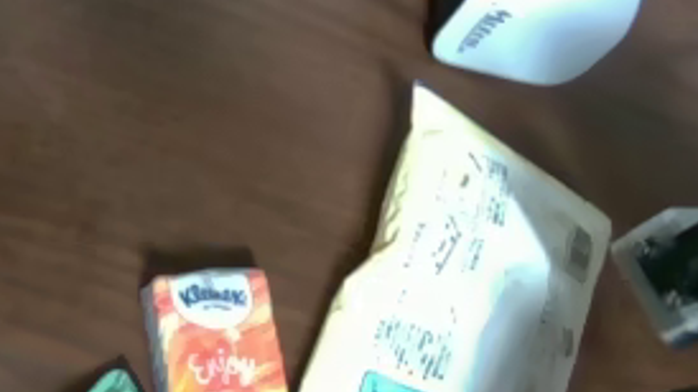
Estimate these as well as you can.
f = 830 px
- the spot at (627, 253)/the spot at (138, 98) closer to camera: the spot at (627, 253)
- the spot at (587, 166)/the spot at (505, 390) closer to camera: the spot at (505, 390)
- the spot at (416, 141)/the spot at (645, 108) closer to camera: the spot at (416, 141)
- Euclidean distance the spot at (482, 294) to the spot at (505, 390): 4.5 centimeters
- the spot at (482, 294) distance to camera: 40.0 centimeters
